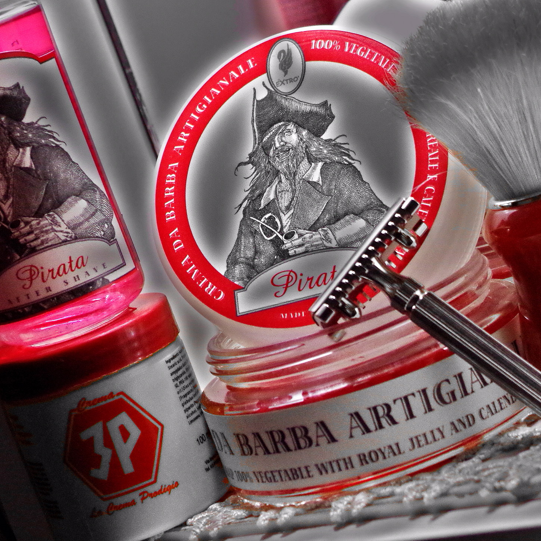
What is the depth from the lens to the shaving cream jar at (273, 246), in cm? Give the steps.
Opposite edges: (276, 36), (393, 476)
Actual size across the line of sight ≈ 12.4 cm
Apparent size = √((393 − 276)² + (476 − 36)²) = 455 px
Focal length ≈ 2040 px
Distance = focal length × actual size / apparent size = 2040 × 12.4 / 455 = 55.6 cm
